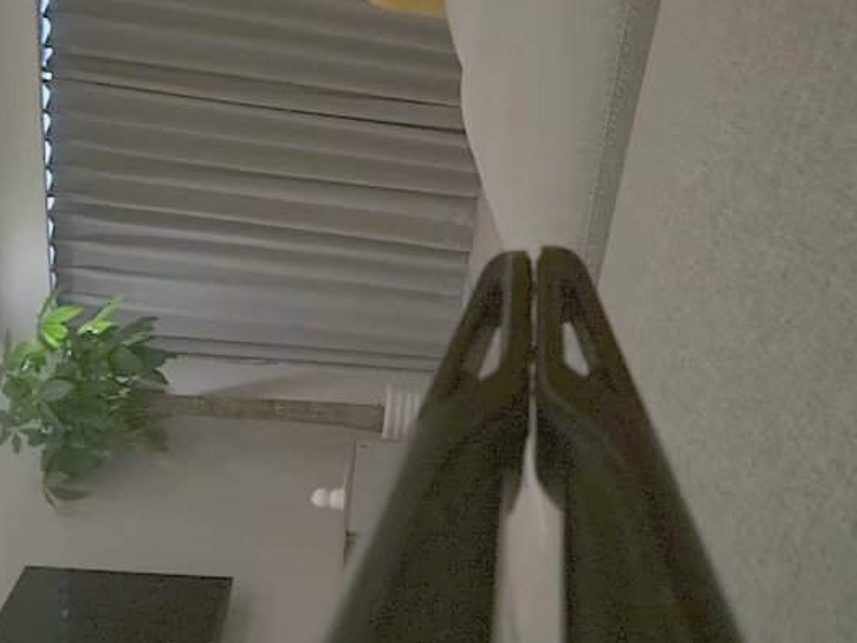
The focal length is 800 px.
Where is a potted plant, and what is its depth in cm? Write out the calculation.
Location: (81, 384)
Opposite edges: (75, 499), (84, 309)
Size in the image = sqrt((84 - 75)^2 + (499 - 309)^2) = 190 px
Real size: about 76.8 cm
Depth = focal length * real size / size in the image = 800 * 76.8 / 190 = 323.4 cm
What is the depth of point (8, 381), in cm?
319.1
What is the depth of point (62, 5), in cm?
344.0
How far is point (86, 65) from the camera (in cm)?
353.9
